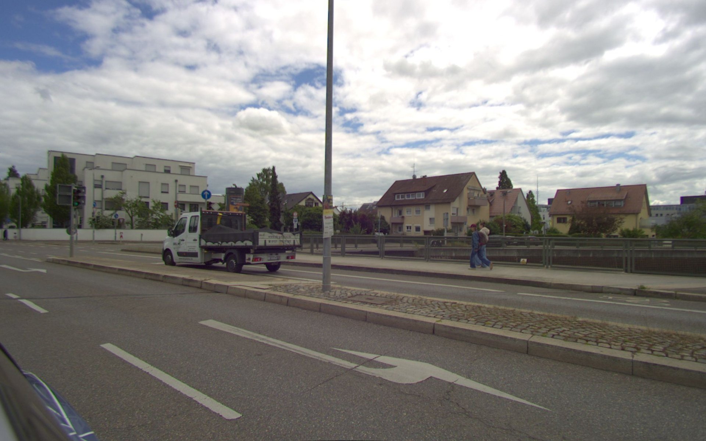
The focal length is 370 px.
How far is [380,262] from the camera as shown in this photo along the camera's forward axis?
16.0 metres

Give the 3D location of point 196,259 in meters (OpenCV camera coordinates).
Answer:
(-5.64, 1.46, 13.67)

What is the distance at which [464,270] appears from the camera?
13107mm

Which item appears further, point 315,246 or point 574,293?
point 315,246

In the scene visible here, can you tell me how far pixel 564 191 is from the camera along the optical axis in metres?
71.8

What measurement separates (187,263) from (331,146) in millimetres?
9409

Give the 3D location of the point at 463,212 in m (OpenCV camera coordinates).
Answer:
(17.89, -1.01, 56.65)

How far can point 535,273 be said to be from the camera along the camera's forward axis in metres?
12.0

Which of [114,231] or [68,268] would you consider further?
[114,231]

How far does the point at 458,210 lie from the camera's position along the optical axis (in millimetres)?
57091

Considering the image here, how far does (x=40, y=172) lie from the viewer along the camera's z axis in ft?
220

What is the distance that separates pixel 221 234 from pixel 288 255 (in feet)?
8.93

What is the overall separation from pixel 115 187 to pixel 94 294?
54170 mm

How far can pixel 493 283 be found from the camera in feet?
36.4

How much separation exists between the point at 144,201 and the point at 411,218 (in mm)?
41374

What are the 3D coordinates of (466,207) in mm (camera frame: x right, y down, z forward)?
(18407, -1745, 57004)

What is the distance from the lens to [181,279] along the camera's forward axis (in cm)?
948

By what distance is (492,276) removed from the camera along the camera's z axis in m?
11.4

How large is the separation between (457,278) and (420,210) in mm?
48650

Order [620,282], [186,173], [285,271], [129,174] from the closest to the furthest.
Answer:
[620,282] < [285,271] < [129,174] < [186,173]

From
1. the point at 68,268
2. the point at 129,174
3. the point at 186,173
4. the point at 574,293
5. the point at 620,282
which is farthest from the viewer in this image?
the point at 186,173

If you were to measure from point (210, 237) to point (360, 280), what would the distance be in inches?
223

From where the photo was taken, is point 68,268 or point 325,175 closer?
point 325,175
